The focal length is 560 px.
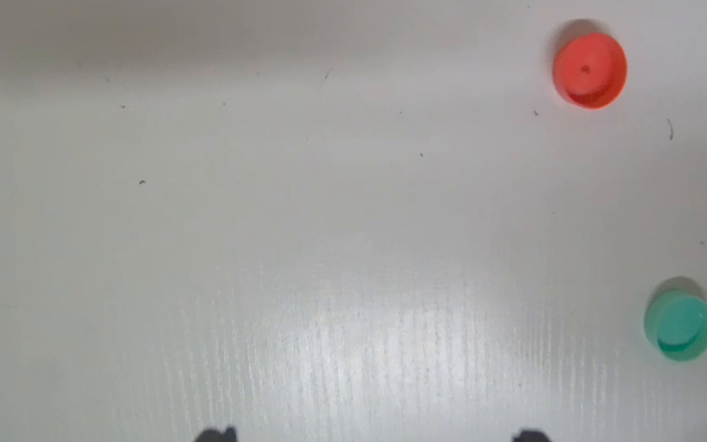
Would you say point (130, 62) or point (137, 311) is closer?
point (130, 62)

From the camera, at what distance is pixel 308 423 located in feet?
0.759

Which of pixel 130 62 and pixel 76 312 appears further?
pixel 76 312

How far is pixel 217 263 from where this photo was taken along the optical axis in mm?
212

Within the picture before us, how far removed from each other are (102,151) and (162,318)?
0.062 meters

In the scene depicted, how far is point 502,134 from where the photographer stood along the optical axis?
0.209 metres

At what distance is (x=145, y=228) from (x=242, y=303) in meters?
0.044

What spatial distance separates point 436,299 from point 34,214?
0.150 m

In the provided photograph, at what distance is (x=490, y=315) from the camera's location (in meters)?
0.227

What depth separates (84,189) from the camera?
0.662 ft

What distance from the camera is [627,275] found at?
228mm

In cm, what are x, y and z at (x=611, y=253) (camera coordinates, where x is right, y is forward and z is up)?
(10.4, 22.5, -1.1)

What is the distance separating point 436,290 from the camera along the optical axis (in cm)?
22.2

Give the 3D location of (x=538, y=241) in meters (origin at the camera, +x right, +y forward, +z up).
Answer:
(0.073, 0.221, -0.007)

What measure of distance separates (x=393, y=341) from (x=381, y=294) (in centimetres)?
1.9

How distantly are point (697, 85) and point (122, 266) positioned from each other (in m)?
0.229

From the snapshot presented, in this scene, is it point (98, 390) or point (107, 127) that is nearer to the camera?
point (107, 127)

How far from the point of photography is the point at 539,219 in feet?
0.717

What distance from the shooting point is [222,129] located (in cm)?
20.0

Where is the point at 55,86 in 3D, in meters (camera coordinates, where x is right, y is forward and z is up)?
(-0.102, 0.192, 0.044)

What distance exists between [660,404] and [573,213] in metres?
0.091
